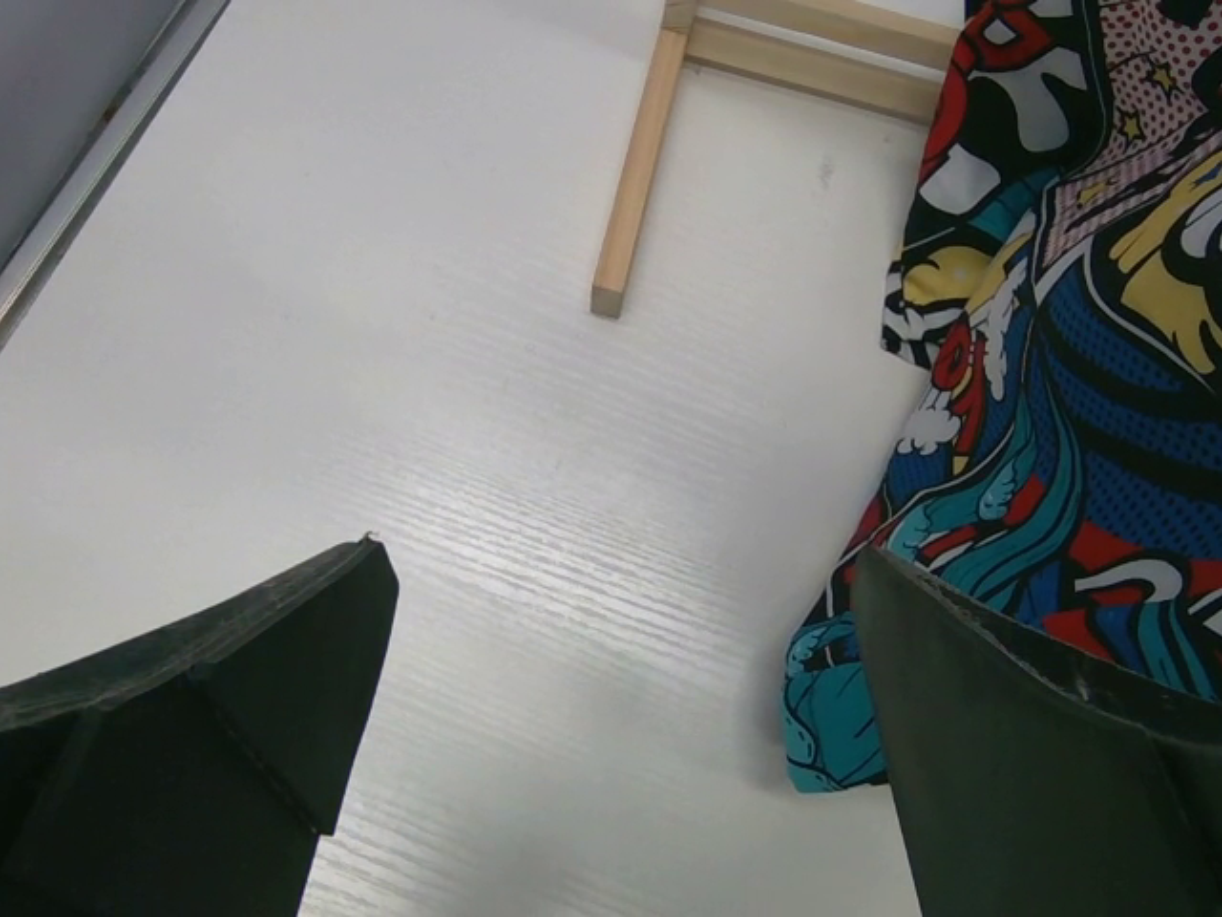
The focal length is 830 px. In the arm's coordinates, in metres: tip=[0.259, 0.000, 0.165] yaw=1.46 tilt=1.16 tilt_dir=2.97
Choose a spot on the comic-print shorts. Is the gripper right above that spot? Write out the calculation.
Comic-print shorts: at (1200, 344)
Spot straight below the gripper: (584, 630)
Error right in the image ≈ 0.112 m
Error up in the image ≈ 0.043 m
Image right, in the arm's axes = (cos(yaw), sin(yaw)) = (cos(1.46), sin(1.46)) = (0.111, 0.994)
Image up, in the arm's axes = (-sin(yaw), cos(yaw)) = (-0.994, 0.111)
Move = error right * image right + error up * image up = 0.112 * (0.111, 0.994) + 0.043 * (-0.994, 0.111) = (-0.030, 0.116) m
Target = tip + move = (0.259, 0.000) + (-0.030, 0.116) = (0.229, 0.116) m
Distance to move = sqrt((-0.030)^2 + 0.116^2) = 0.120 m
Lined up (within 0.02 m)? 0.120 >= 0.02, so no
